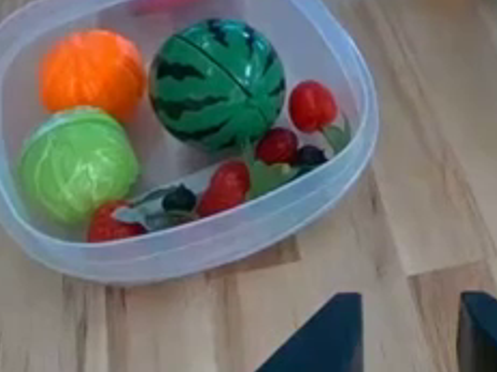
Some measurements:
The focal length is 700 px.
From which side of the photo should a sideways-moving cover start so that the green cabbage at pixel (78, 162) stays visible longer than the small watermelon at pixel (216, 78), left or right? Answer in JSON. -> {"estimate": "right"}
If this photo were rotated 360 degrees, which side would the green cabbage at pixel (78, 162) be on, left or right? Answer in JSON. -> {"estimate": "left"}
If objects in the photo were listed from top to bottom, which of the green cabbage at pixel (78, 162) or the small watermelon at pixel (216, 78) would come later? Answer in JSON. -> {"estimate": "the green cabbage"}
